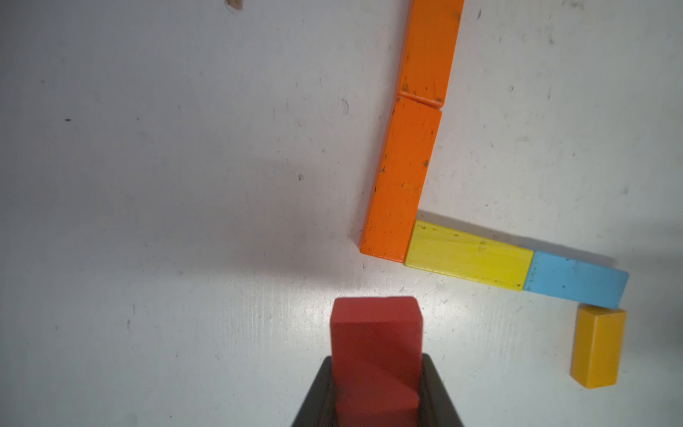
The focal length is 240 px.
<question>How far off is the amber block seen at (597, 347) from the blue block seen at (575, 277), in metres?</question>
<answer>roughly 0.063 metres</answer>
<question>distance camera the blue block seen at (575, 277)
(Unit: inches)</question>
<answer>roughly 6.7 inches</answer>
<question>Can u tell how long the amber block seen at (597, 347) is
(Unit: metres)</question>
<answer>roughly 0.063 metres</answer>
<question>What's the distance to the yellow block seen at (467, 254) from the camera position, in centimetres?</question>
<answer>roughly 15.6 centimetres</answer>
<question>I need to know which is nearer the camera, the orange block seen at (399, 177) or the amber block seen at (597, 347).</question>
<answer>the orange block</answer>
